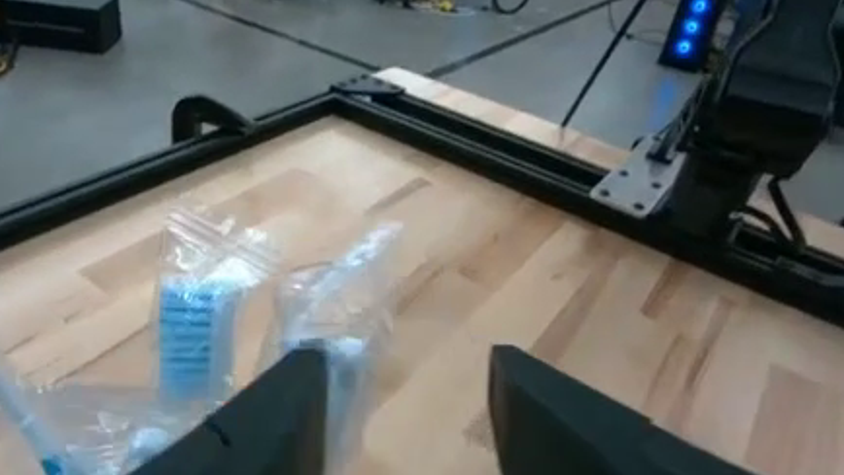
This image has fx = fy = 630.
L/R of the wrapped blue-and-white toothbrushes at x=189, y=316 w.r.t. gripper - left
the wrapped blue-and-white toothbrushes at x=189, y=316 depth value - 17.4 cm
